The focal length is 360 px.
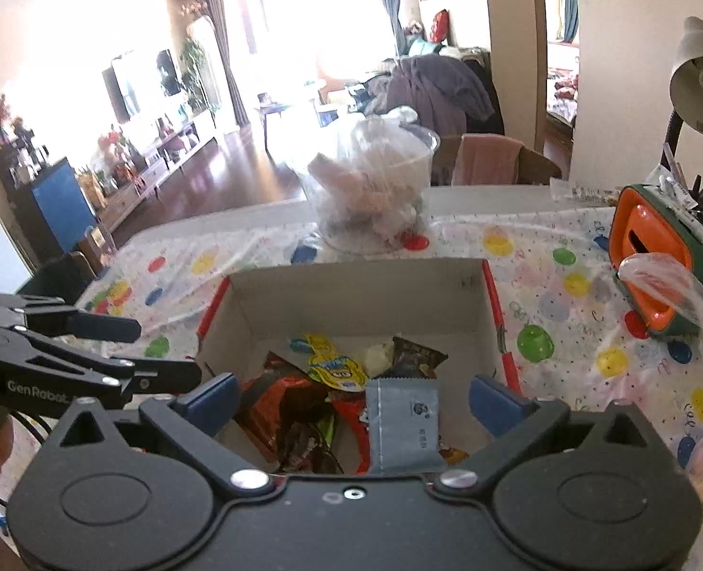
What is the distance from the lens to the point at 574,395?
301 mm

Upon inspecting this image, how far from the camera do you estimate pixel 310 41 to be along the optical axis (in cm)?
385.3

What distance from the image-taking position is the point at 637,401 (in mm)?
265

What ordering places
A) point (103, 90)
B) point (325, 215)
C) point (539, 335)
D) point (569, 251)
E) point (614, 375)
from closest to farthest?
point (614, 375), point (539, 335), point (569, 251), point (325, 215), point (103, 90)

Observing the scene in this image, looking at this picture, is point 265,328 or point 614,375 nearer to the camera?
point 614,375

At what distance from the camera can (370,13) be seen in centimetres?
353.5

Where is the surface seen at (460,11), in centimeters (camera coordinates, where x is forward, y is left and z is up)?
(191.3, -77.6, 198.1)

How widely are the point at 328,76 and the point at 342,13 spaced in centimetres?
91.1

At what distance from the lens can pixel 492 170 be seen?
778 mm

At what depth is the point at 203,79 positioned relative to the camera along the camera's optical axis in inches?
147.23

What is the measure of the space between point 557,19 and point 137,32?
505.2cm

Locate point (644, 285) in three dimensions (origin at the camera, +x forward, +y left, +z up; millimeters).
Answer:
(220, -242, 1)

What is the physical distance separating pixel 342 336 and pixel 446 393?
0.463 feet

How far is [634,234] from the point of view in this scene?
1.173ft

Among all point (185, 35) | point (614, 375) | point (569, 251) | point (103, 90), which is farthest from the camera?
point (185, 35)

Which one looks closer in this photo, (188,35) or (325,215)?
(325,215)

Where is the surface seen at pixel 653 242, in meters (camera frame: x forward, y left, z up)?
(0.309, -0.360, 0.054)

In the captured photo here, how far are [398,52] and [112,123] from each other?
3354mm

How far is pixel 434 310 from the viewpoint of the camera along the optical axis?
379mm

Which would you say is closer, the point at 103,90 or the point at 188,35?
the point at 103,90

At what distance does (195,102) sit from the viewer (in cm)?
382.6

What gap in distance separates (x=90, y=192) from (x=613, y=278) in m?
3.012

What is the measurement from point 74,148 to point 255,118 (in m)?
2.738
